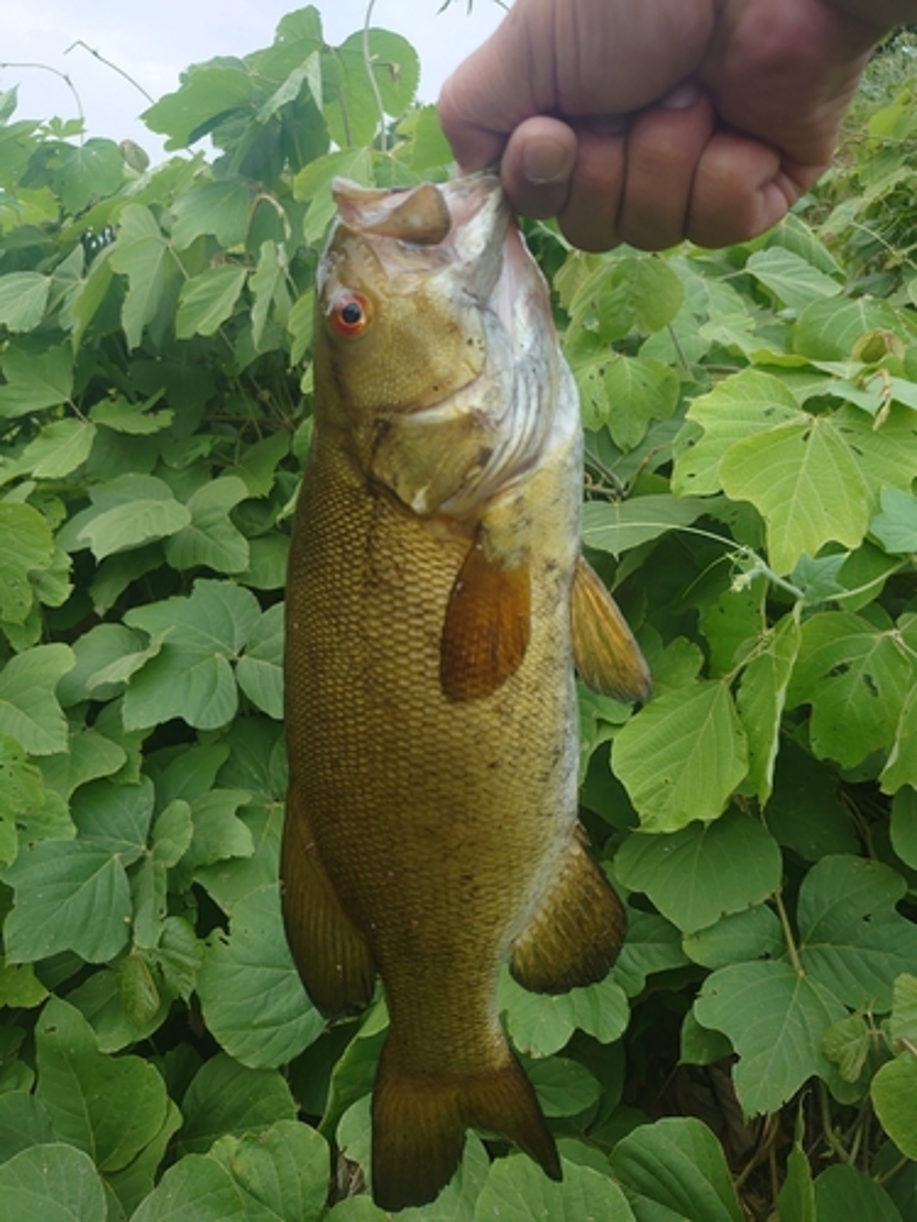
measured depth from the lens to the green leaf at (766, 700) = 68.2 centimeters.
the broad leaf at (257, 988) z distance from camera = 79.5 centimeters.
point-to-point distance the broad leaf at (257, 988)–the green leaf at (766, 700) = 31.4 centimeters.
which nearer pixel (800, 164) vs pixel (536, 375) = Pixel (536, 375).
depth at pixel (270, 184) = 100.7 centimeters.
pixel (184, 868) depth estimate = 84.9 centimeters.
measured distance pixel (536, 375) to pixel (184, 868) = 44.4 centimeters.
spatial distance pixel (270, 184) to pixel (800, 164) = 49.6 centimeters.
